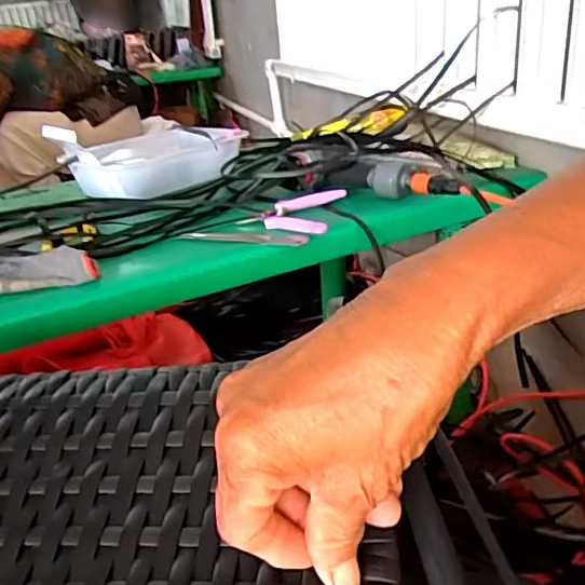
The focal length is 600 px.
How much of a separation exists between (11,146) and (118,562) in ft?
6.837

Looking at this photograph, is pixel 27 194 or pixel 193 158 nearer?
pixel 193 158

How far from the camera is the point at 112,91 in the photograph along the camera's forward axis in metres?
2.125

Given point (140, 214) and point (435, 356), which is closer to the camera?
point (435, 356)

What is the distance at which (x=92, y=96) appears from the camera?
210.3cm

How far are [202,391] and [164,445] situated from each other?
1.40 inches

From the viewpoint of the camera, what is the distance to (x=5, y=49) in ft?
6.389

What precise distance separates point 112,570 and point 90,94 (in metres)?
2.118

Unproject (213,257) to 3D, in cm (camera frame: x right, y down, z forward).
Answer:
(-9.2, -4.1, 70.0)

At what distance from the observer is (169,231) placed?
808 millimetres

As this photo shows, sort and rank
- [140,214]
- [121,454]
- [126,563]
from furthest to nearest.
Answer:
[140,214] > [121,454] > [126,563]

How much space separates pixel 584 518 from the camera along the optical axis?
0.842m

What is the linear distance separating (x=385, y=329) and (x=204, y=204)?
682 mm

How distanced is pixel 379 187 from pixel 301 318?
0.801m

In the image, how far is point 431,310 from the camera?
19.6 centimetres

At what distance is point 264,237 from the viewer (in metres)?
0.734

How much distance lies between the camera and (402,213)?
793 mm

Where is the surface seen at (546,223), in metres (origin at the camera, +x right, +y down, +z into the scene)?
(0.091, -0.025, 0.217)

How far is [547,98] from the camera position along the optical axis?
0.806 m

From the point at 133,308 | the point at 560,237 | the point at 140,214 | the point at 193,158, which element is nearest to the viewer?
the point at 560,237

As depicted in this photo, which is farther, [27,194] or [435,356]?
[27,194]

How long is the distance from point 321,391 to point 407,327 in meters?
0.035

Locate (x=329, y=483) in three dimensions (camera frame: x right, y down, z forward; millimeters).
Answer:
(13, 64, 203)
